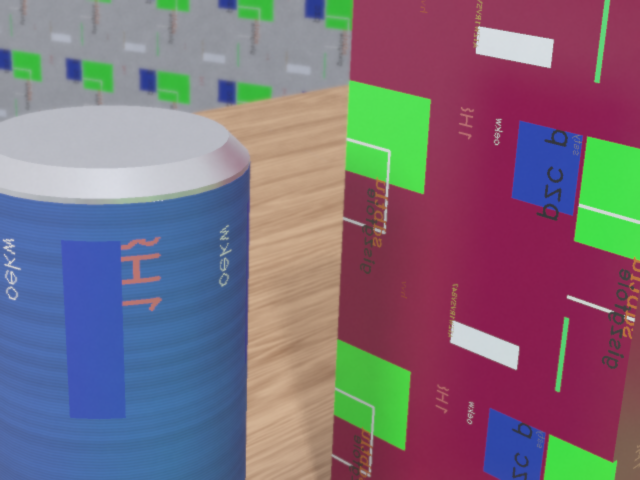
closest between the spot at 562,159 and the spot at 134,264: the spot at 134,264
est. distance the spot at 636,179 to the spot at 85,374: 11.4 cm
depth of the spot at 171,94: 297.5 cm
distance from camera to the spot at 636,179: 21.7 cm
